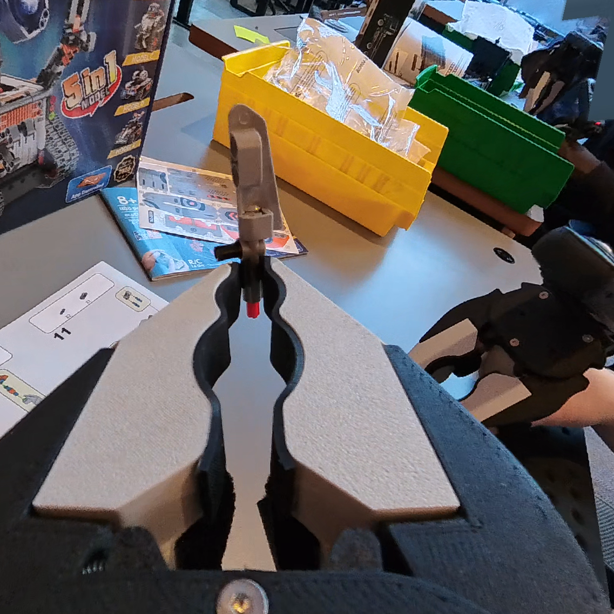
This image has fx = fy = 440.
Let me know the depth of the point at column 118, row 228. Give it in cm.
38.3 cm
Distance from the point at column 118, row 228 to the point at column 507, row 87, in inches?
57.9 in
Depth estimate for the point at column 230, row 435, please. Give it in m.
0.293 m
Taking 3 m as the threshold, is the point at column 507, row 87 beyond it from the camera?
no
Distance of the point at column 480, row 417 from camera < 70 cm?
yes
